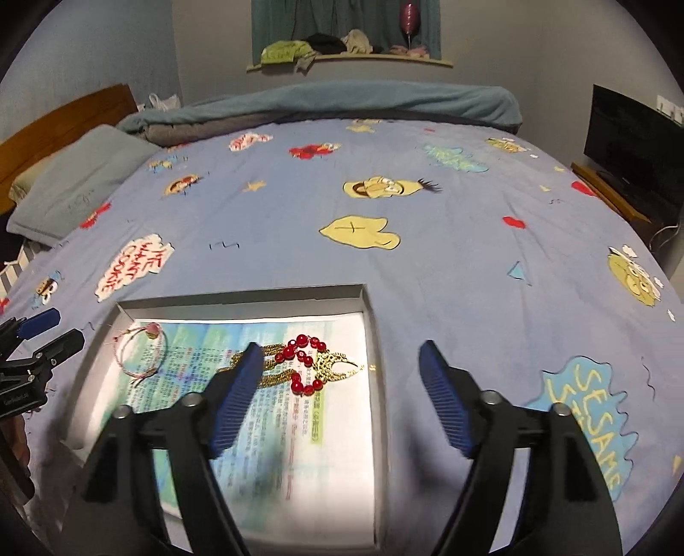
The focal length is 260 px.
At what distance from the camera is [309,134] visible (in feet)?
2.37

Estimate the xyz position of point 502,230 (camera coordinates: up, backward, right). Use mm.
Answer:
(68, -306, 224)

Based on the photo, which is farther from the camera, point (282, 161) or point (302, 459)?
point (282, 161)

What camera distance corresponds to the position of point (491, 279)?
9.68 inches

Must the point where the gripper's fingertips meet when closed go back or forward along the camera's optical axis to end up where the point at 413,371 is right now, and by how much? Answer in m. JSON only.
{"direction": "forward", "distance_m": 0.057}

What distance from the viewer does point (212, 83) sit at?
5.106 feet

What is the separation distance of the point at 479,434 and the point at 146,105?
7.229ft

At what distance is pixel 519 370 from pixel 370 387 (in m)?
0.13

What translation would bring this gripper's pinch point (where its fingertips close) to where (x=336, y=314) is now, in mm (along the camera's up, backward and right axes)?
(7, -100, -3)

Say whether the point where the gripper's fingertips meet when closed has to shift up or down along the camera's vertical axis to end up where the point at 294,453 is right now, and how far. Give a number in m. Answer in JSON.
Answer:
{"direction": "down", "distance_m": 0.082}

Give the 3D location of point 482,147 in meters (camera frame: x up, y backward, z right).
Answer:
(0.363, -0.574, 0.395)

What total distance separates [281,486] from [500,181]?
0.56 meters

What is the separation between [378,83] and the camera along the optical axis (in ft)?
2.67

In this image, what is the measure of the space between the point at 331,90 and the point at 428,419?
1072 mm

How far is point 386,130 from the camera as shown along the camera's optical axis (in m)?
0.70

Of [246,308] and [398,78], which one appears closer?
[246,308]

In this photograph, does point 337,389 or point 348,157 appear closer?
point 337,389

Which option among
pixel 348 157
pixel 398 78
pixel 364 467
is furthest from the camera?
pixel 398 78

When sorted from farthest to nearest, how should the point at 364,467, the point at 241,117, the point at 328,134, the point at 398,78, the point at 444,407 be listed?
the point at 398,78 > the point at 241,117 > the point at 328,134 > the point at 364,467 > the point at 444,407

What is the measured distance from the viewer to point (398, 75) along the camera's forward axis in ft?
5.08

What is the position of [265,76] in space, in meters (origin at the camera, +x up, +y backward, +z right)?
(1.619, -1.574, -0.578)

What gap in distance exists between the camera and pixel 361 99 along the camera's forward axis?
0.82 meters

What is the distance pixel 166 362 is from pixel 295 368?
0.14 metres

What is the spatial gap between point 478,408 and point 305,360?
15.3 centimetres

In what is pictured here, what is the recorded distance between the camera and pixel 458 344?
0.649 ft

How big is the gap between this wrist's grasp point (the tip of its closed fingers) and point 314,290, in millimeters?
94

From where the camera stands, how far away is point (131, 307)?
23.6 centimetres
